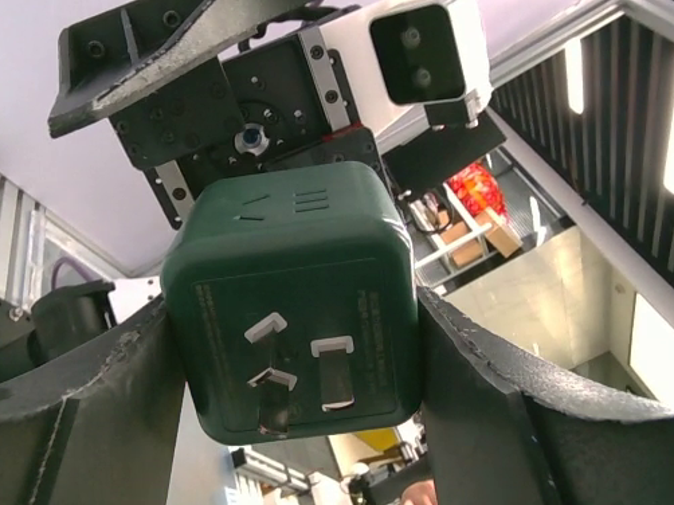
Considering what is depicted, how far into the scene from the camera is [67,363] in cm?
9.7

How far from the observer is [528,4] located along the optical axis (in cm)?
80.4

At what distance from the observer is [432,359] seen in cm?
11.8

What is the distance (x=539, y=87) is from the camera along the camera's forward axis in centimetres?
423.6

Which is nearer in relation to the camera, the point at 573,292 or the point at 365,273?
the point at 365,273

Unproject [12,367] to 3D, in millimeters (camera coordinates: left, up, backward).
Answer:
(308, -109, -482)

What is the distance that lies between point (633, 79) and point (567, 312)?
2211mm

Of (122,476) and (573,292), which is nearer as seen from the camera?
(122,476)

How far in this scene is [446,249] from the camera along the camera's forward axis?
14.295 feet

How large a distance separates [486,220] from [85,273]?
3953mm

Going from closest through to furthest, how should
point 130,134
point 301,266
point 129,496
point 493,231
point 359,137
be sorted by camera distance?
point 129,496
point 301,266
point 130,134
point 359,137
point 493,231

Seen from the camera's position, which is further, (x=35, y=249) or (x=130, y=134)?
(x=35, y=249)

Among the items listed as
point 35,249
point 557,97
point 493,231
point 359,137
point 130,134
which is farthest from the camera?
point 493,231

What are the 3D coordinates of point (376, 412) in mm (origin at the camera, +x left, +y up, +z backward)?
(-2, -10, -34)

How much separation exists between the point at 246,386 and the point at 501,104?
207.57 inches

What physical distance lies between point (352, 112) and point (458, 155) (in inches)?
31.97

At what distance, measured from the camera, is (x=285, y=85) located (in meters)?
0.226

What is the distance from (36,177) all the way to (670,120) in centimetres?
349.3

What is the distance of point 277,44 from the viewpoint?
0.219 meters

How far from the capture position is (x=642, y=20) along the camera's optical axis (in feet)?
2.668

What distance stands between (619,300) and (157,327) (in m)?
4.997

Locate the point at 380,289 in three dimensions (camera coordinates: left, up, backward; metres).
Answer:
(-0.010, -0.008, -0.119)

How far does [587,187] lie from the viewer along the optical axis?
14.214ft
